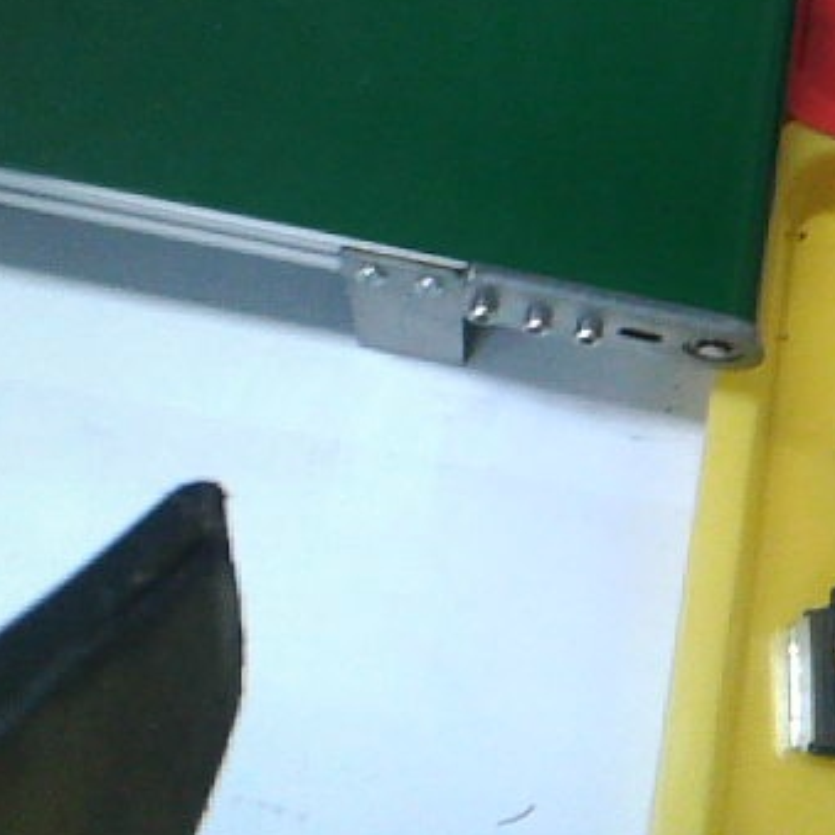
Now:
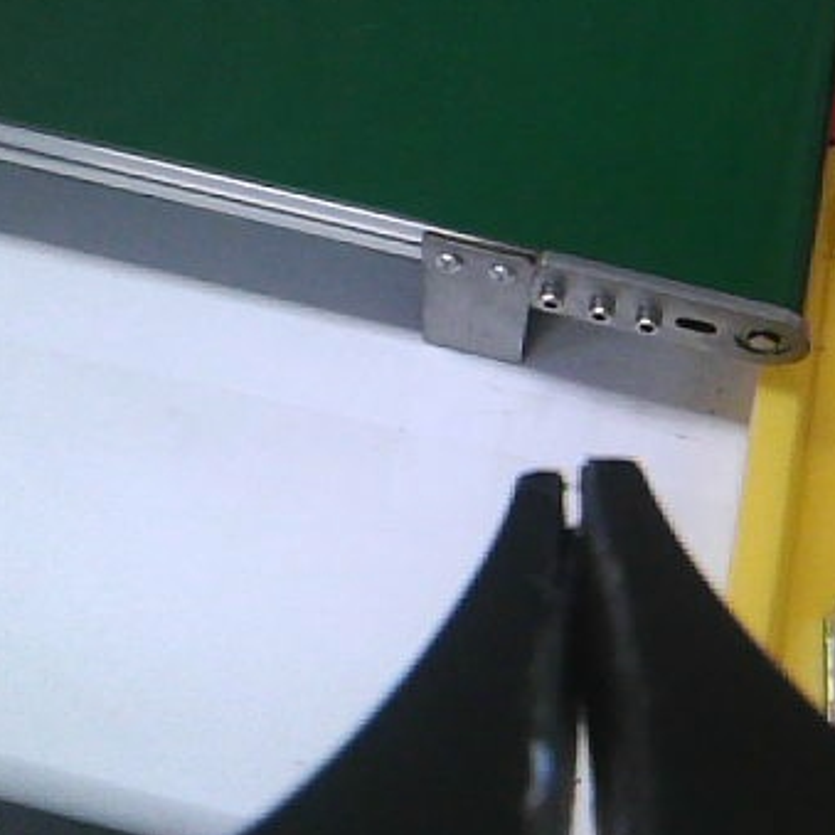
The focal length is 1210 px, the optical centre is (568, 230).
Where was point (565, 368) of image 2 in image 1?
[510, 368]
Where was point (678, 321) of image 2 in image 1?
[621, 331]
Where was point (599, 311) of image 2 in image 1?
[535, 324]
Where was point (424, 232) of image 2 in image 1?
[342, 247]
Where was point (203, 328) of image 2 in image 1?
[121, 344]
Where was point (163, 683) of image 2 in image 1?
hidden
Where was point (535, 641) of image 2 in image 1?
on the gripper
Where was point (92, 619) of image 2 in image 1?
hidden
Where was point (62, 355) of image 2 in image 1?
out of view
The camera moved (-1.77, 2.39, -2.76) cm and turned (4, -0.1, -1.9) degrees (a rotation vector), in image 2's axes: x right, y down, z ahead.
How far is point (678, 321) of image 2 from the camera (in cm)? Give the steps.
Same point in image 1: (621, 331)
Lens distortion: small
With the camera's turn undone = (621, 331) rotated by (-4, 0.1, 1.9) degrees = (619, 418)
Disparity in y = 418 - 321 = 97 px
Pixels from centre = 418 - 230 = 188 px
Depth = (focal length * move down - pixels from centre * move ahead) / disparity = (1210 * 2.39 - 188 * (-2.76)) / 97 = (2891.9 - (-518.88)) / 97 = 3410.78 / 97 = 35.2 cm
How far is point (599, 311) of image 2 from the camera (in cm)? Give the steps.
Same point in image 1: (535, 324)
Lens distortion: small
With the camera's turn undone = (535, 324) rotated by (-4, 0.1, 1.9) degrees = (532, 408)
Disparity in y = 408 - 311 = 97 px
Pixels from centre = 408 - 230 = 178 px
Depth = (focal length * move down - pixels from centre * move ahead) / disparity = (1210 * 2.39 - 178 * (-2.76)) / 97 = (2891.9 - (-491.28)) / 97 = 3383.18 / 97 = 34.9 cm
